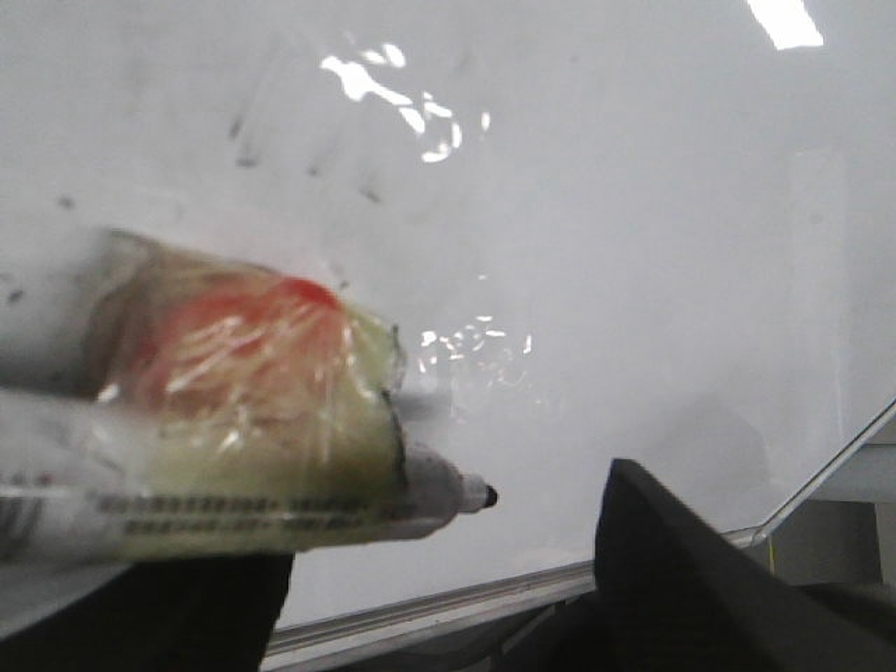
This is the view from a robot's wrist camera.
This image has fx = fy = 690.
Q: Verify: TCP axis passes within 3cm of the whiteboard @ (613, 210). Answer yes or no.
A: no
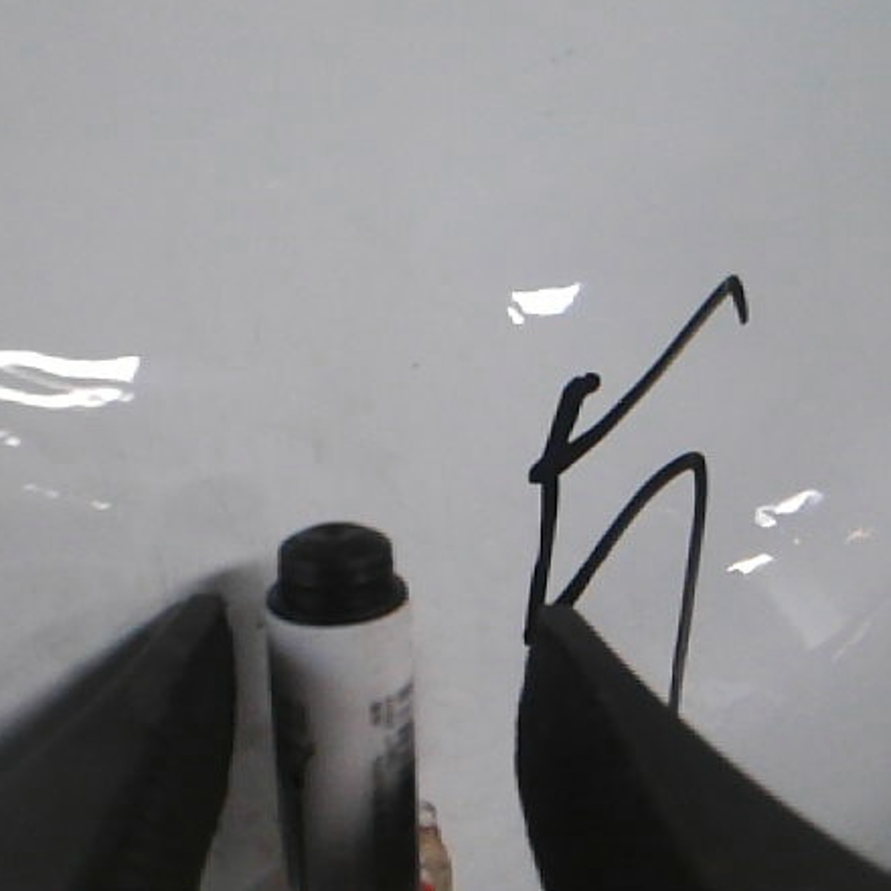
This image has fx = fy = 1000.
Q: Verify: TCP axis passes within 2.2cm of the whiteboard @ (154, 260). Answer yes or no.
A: no
